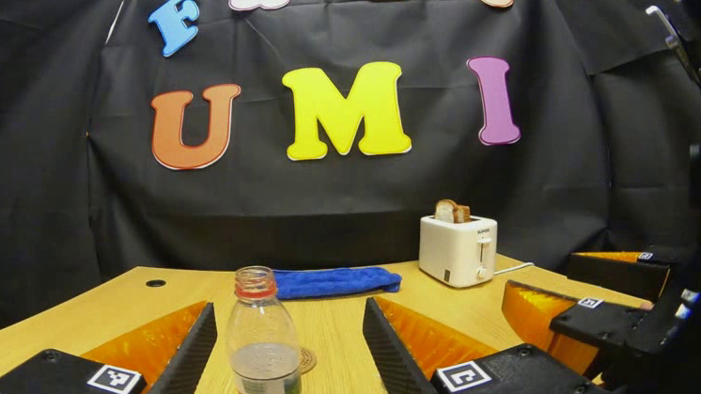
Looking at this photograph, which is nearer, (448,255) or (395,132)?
(448,255)

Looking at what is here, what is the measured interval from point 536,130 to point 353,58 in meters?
0.601

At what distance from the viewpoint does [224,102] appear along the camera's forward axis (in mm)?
742

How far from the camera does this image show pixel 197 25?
29.93 inches

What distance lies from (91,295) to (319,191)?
61.9 cm

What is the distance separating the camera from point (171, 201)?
0.710 metres

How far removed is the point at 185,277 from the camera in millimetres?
644

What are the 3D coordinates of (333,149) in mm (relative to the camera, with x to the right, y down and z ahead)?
(-42, -138, 752)

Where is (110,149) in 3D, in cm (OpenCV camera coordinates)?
(-71.7, -15.5, 68.2)

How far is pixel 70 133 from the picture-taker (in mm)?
578

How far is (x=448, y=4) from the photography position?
0.764 metres

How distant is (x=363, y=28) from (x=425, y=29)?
196 mm

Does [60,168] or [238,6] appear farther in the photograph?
[238,6]

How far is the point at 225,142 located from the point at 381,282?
55.9 cm

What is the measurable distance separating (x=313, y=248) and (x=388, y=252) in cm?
19.7

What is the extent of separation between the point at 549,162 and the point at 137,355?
39.32 inches

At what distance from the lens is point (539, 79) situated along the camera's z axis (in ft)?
2.487

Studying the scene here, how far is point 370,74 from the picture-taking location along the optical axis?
75.9 cm

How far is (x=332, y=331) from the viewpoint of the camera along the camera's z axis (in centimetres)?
43.6

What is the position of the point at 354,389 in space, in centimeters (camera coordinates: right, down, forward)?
(1.8, 25.5, 28.4)

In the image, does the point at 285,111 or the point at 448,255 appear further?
the point at 285,111
